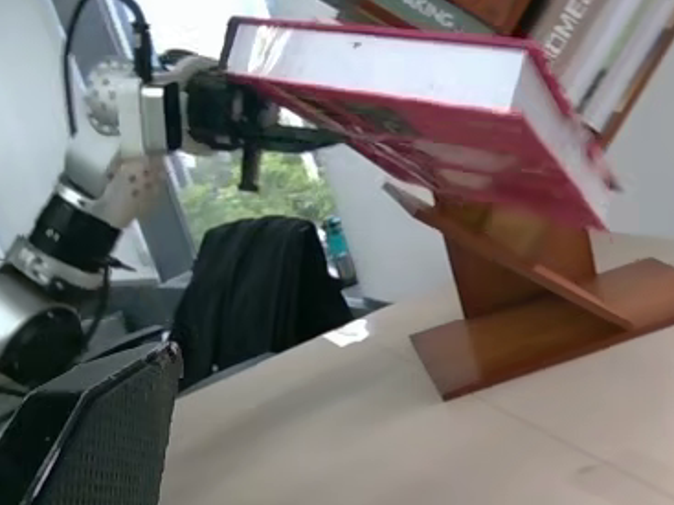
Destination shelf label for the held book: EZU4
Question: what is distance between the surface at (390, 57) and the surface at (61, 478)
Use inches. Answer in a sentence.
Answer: The distance separating the surface at (390, 57) and the surface at (61, 478) is roughly 13.6 in.

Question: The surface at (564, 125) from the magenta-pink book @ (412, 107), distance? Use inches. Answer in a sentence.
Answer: The segment joining the surface at (564, 125) and the magenta-pink book @ (412, 107) has a length of 3.4 in.

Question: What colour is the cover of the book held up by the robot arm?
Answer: The cover is a deep pinkish red.

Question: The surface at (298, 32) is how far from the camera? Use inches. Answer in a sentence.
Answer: The distance between the lens and the surface at (298, 32) is 17.3 in.

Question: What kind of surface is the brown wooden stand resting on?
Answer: A pale, light-coloured tabletop

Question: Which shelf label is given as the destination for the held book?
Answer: EZU4

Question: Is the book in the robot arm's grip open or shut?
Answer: The book is shut.

